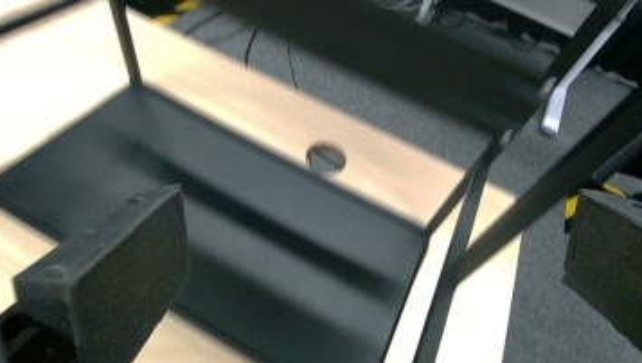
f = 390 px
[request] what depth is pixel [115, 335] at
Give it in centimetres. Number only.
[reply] 6.9
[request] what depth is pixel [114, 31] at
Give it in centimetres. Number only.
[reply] 63.3
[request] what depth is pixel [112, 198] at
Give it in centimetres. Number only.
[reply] 44.7
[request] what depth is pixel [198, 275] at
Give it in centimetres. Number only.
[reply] 41.4
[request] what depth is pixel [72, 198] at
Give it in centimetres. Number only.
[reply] 43.9
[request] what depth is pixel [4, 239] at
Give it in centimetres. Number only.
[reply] 40.5
